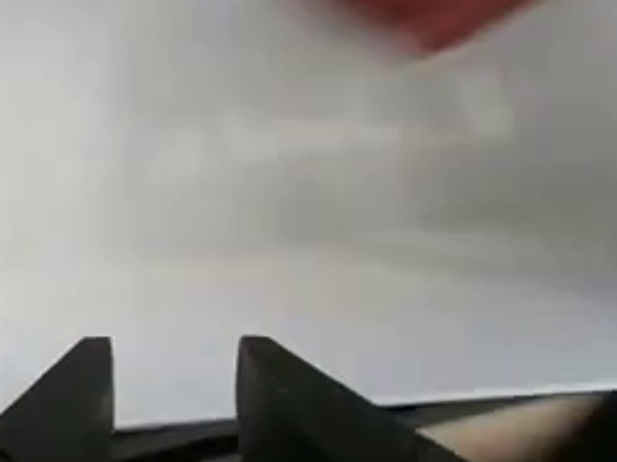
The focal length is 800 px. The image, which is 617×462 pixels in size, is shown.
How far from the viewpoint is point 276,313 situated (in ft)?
0.749

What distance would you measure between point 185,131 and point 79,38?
38 millimetres

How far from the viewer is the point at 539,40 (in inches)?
8.27

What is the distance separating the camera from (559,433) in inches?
8.82

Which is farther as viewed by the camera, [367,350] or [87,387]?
[367,350]

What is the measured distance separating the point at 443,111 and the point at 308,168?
3.6cm

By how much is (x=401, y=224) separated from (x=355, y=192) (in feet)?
0.050

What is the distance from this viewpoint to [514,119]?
216 millimetres

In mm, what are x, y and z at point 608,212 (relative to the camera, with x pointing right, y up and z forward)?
(73, 4, 224)

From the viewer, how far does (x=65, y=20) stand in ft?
0.670

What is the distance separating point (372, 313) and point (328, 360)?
2.0 cm

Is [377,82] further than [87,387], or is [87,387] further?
[377,82]

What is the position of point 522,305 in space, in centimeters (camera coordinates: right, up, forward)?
(5.4, -2.0, 22.9)

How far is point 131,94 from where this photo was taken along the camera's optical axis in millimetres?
211

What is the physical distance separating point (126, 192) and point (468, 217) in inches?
3.59

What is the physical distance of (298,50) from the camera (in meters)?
0.209

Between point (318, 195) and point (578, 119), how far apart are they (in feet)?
0.214

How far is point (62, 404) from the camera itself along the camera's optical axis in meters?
0.079

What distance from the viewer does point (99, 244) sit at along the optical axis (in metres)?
0.225

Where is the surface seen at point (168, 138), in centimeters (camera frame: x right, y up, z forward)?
(-3.8, 2.5, 21.5)
